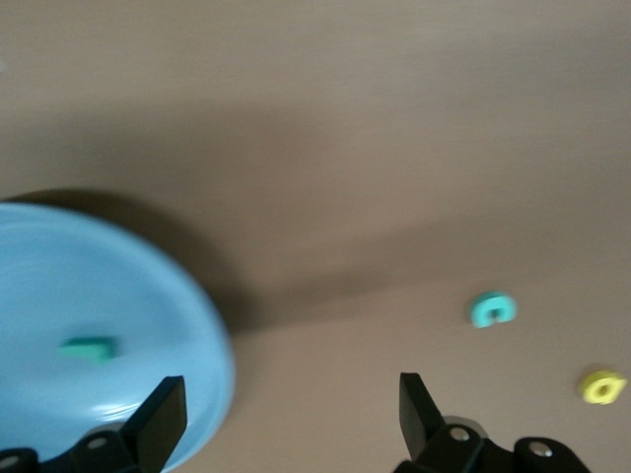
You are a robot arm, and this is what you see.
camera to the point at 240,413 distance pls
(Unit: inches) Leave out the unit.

10.6

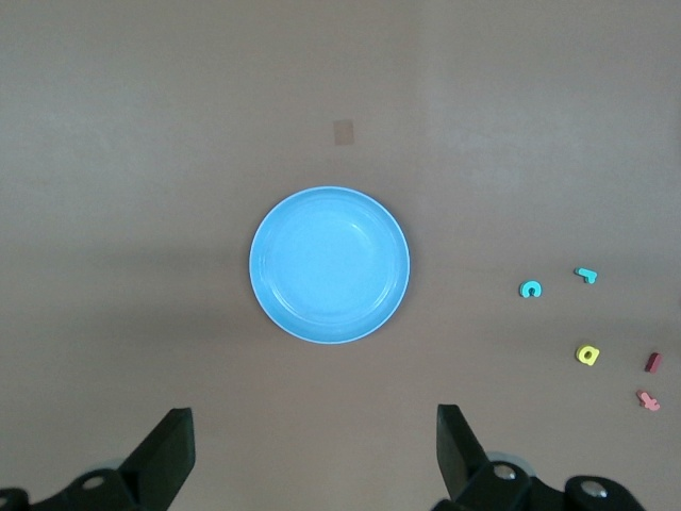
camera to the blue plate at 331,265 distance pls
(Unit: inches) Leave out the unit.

20.9

